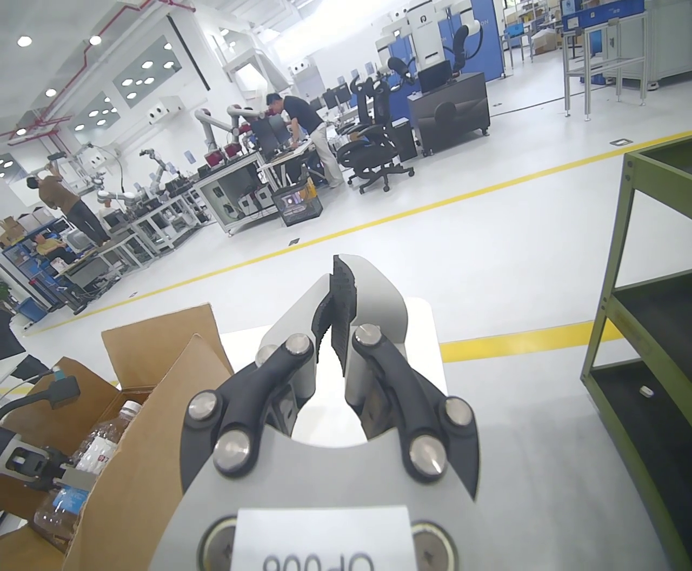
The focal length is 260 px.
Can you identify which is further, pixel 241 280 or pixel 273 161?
pixel 273 161

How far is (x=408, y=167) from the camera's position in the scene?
9.607ft

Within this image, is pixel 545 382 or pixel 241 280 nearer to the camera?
pixel 545 382

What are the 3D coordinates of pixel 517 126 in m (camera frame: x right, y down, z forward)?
(2.199, -1.824, 2.917)

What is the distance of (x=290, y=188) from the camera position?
2.984m

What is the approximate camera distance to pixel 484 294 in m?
1.294

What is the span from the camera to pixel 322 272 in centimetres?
206.3

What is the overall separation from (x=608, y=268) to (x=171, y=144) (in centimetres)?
742.0

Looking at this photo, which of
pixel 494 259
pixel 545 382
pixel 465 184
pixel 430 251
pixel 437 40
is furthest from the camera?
pixel 437 40

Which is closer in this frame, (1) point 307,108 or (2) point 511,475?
(2) point 511,475

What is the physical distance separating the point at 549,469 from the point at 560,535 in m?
0.164

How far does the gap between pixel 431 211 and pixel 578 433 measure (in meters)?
1.757

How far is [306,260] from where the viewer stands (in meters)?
2.304

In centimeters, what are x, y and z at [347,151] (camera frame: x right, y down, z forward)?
(15.0, -156.6, 314.7)

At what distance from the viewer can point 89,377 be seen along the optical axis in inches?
17.34

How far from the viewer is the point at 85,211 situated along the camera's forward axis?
4.279m

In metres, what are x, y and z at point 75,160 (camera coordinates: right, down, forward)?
(-5.433, -2.477, 5.066)

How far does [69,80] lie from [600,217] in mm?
8988

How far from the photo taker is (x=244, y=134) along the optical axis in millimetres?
3556

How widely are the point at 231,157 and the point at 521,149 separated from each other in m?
3.661

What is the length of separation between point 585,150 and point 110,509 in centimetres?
313.1

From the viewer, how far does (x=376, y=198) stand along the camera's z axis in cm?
281.7

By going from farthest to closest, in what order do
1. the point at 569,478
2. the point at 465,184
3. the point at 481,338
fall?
the point at 465,184 > the point at 481,338 > the point at 569,478
